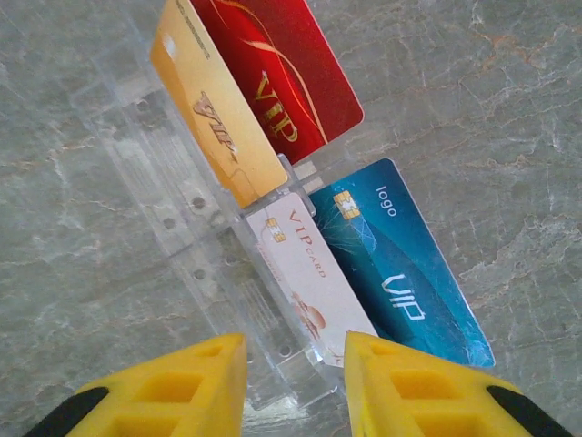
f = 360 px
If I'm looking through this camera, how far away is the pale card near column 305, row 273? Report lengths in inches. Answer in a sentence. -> In camera coordinates, the pale card near column 305, row 273 has a depth of 6 inches.
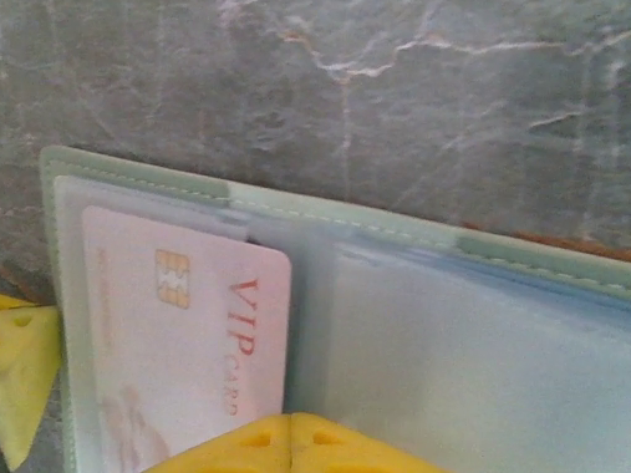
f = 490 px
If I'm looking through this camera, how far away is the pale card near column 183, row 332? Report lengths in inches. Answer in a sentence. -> In camera coordinates, the pale card near column 183, row 332 has a depth of 4 inches.
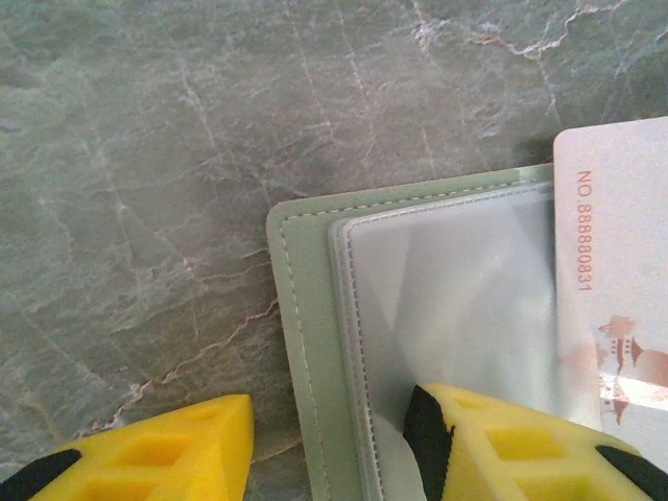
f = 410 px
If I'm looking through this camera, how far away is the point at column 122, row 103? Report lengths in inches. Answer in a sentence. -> In camera coordinates, the point at column 122, row 103 has a depth of 3 inches.
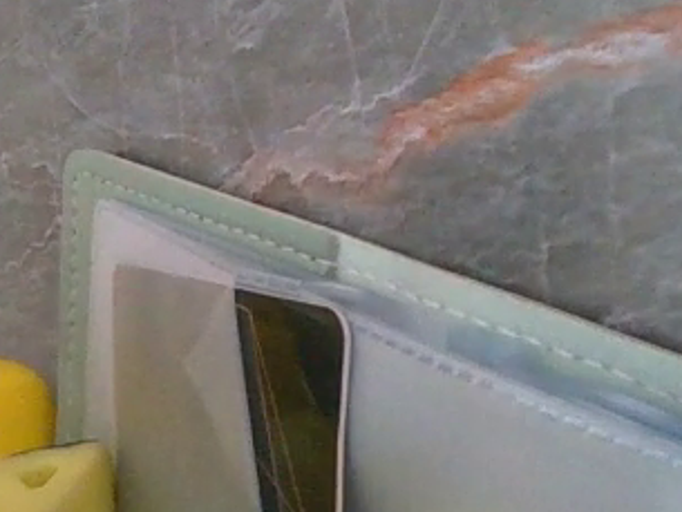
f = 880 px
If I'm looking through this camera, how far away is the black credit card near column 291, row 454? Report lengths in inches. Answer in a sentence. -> In camera coordinates, the black credit card near column 291, row 454 has a depth of 4 inches.
